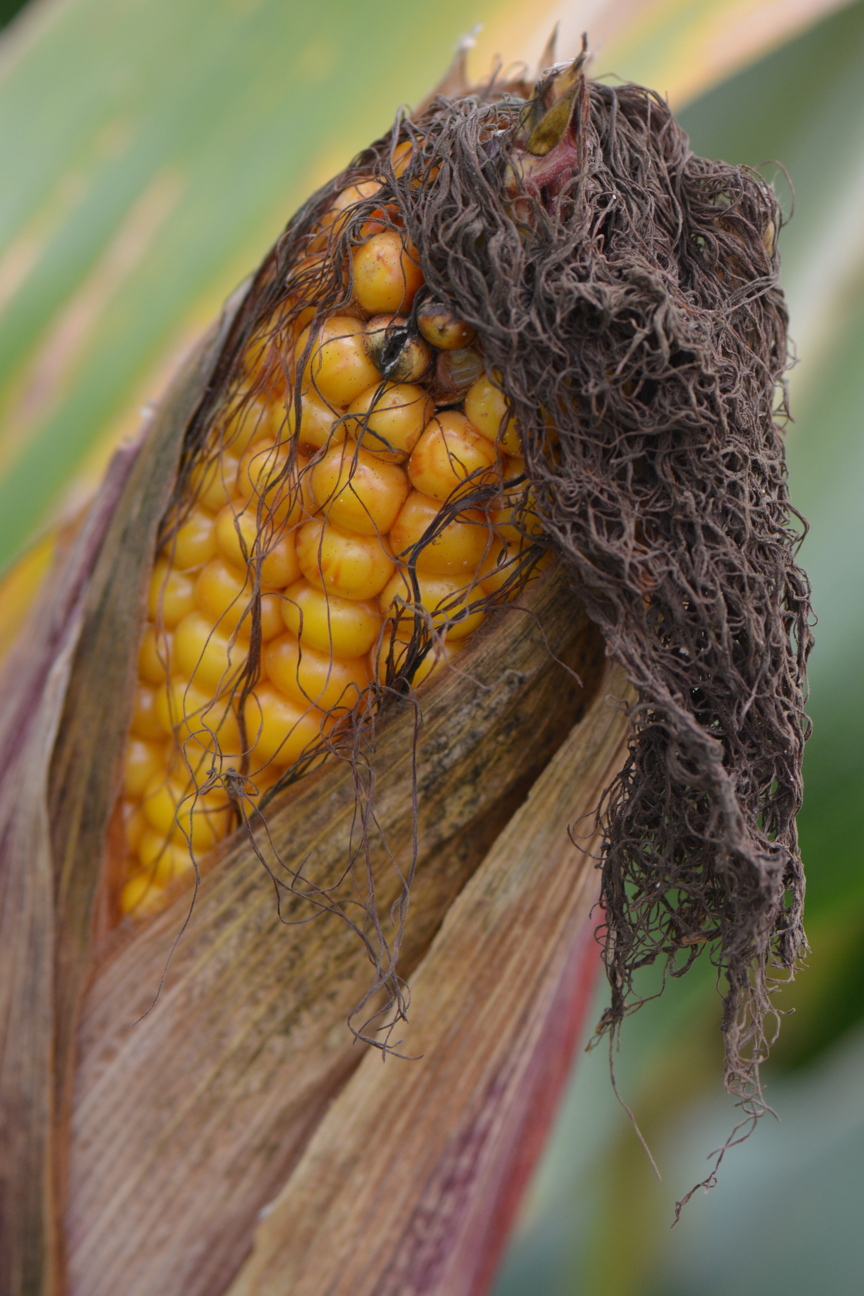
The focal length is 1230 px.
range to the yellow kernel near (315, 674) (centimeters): 11.0
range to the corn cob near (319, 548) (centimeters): 10.7
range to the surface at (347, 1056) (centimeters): 12.1
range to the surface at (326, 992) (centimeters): 11.8
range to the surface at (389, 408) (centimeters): 10.4
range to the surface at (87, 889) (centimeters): 12.1
